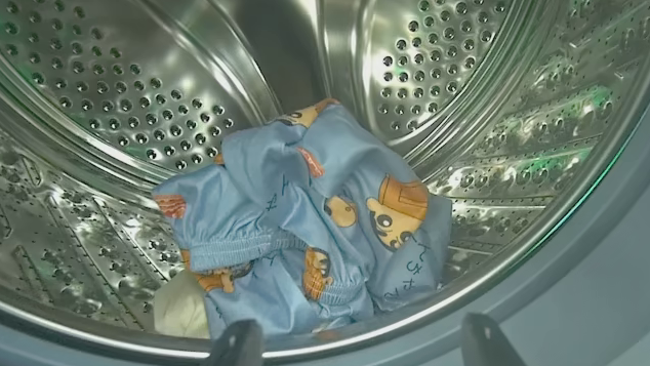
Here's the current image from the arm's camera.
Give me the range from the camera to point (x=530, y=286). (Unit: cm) 20.0cm
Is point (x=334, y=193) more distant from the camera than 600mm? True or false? false
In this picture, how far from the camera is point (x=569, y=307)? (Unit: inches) 7.0in
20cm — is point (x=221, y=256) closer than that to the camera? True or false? false
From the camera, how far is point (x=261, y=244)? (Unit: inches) 11.4in
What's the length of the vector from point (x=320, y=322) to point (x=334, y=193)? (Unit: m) 0.075m
